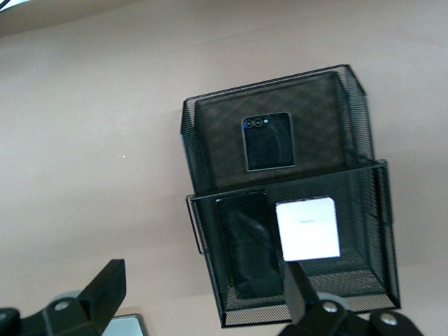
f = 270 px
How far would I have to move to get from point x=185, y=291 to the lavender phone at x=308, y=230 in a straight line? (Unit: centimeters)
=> ~32.1 centimeters
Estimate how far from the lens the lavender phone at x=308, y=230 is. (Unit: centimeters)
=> ~35.9 centimeters
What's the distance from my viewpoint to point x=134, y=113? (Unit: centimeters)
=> ~50.2 centimeters
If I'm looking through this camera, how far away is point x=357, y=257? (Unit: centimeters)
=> ~47.8 centimeters
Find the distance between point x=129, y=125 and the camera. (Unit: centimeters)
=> ~50.7 centimeters
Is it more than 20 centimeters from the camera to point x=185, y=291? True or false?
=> true
